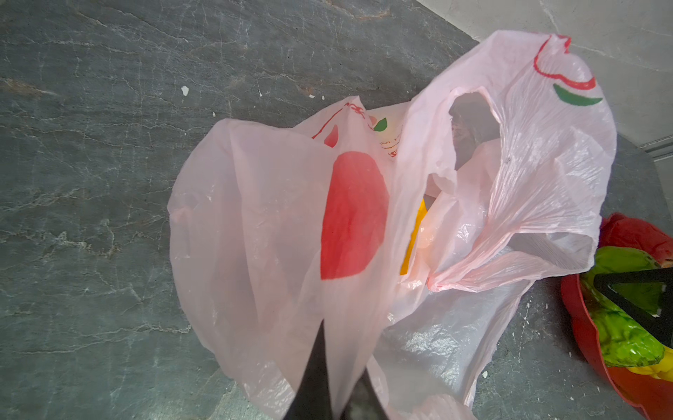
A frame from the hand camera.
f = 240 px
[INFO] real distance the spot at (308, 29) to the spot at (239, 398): 37.6 cm
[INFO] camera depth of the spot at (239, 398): 18.4 cm
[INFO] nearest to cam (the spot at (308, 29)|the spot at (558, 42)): the spot at (558, 42)
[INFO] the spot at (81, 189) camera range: 18.5 cm
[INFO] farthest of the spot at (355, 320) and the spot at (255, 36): the spot at (255, 36)
